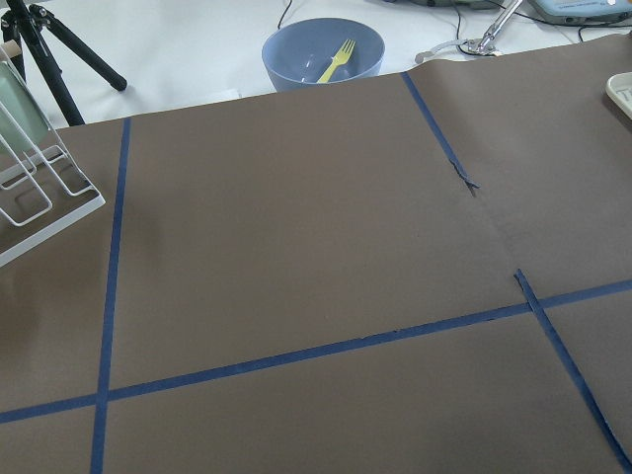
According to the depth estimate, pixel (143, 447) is 37.2 centimeters from the camera.
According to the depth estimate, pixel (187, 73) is 87.8 centimeters from the camera.
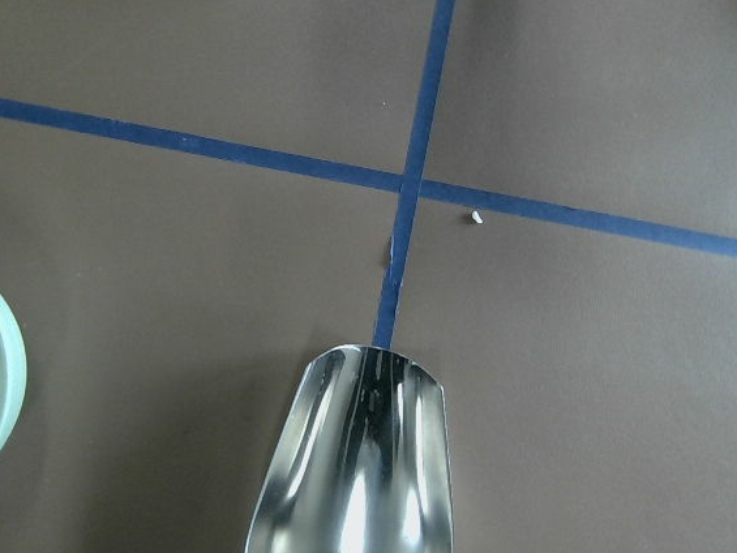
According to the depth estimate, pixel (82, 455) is 31.5 centimeters from the camera.
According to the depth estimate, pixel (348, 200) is 32.9 centimeters from the camera.
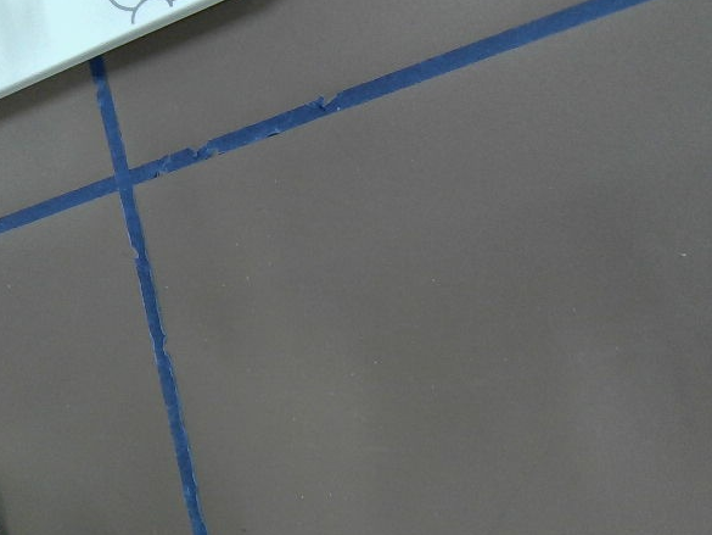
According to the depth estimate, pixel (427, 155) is 29.3 centimeters from the camera.
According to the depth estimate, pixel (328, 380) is 30.2 centimeters from the camera.
